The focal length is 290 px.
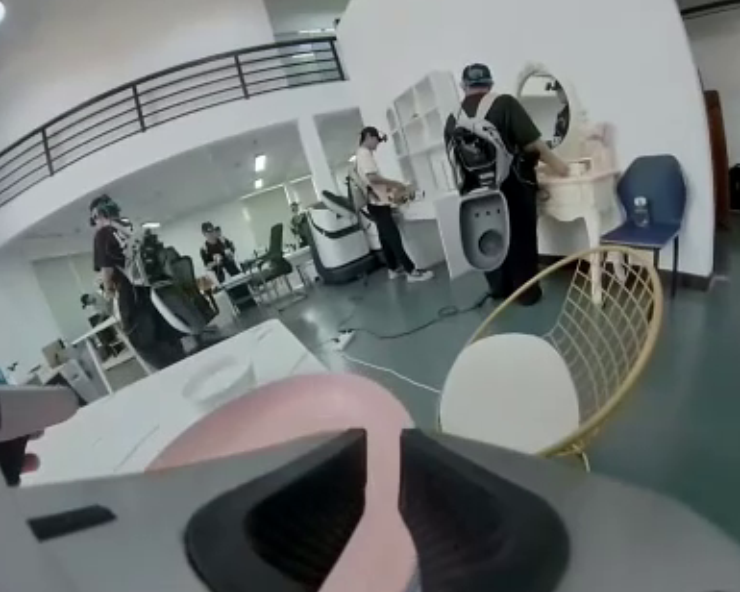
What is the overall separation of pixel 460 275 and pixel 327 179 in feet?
8.187

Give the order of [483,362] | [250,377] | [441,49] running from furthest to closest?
[441,49]
[483,362]
[250,377]

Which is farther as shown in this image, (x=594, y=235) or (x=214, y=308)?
(x=214, y=308)

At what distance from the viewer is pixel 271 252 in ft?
10.939

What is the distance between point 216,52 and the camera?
307.1 centimetres

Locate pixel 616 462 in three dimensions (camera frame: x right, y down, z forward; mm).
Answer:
(837, 581, 723)

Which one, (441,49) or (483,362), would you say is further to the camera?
(441,49)

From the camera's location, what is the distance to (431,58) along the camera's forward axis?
87.22 inches

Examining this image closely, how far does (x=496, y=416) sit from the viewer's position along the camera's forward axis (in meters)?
0.570

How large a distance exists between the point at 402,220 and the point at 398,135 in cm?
98.7

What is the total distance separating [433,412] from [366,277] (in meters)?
2.368

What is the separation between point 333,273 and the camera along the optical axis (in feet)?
11.593

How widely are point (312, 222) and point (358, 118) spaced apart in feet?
7.506

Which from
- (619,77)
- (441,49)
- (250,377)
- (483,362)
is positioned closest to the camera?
(250,377)

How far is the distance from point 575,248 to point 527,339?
1702 millimetres

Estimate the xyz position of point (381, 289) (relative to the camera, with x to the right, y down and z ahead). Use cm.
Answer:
(11.5, -6.7, 287.2)

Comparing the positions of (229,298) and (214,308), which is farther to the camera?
(229,298)

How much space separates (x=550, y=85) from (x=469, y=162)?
0.908 meters

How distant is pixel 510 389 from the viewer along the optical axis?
0.612 metres

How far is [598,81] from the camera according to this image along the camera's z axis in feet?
3.897

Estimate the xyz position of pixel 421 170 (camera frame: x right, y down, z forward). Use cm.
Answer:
(55.5, -136.6, 294.5)

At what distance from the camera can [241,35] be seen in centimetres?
313.1

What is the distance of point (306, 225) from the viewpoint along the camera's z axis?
355.1cm
